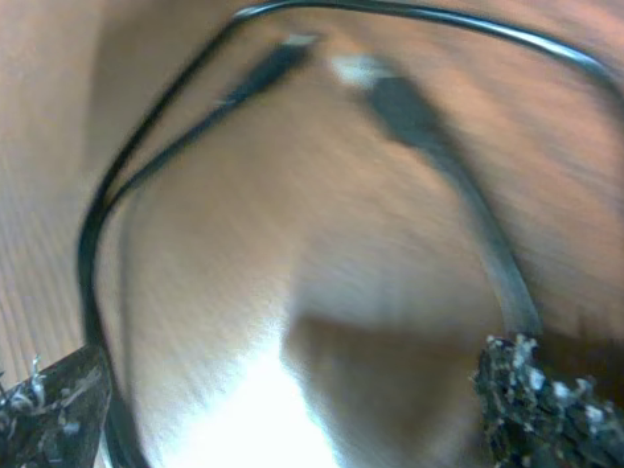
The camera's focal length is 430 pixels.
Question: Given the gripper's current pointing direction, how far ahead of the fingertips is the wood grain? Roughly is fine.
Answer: 3 centimeters

